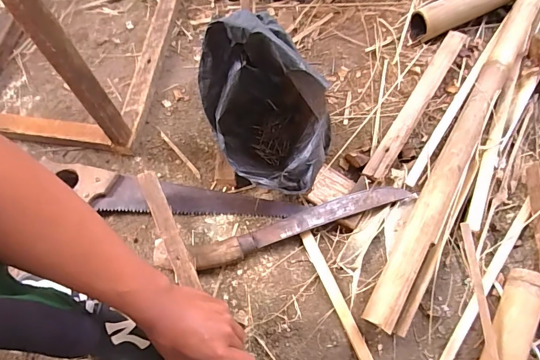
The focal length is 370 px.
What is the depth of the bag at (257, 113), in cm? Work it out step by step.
Opposite edges: (229, 14), (306, 193)
True span ≈ 26.1 cm
Span in the image = √((306 - 229)² + (193 - 14)²) = 195 px
Distance from the camera = focal length × true span / span in the image = 370 × 26.1 / 195 = 49.5 cm
